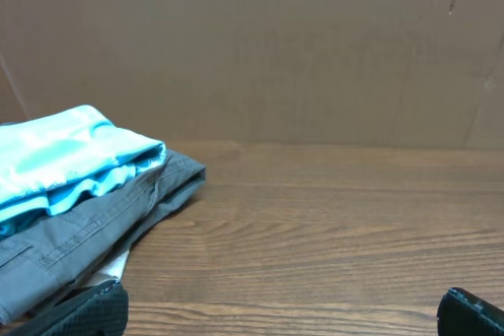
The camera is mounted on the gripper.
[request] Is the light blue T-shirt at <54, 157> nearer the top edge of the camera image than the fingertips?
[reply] Yes.
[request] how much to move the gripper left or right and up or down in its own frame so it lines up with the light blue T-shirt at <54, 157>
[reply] Move the gripper 0.232 m to the left and 0.048 m down.
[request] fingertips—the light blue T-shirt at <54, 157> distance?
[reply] I estimate 0.333 m.
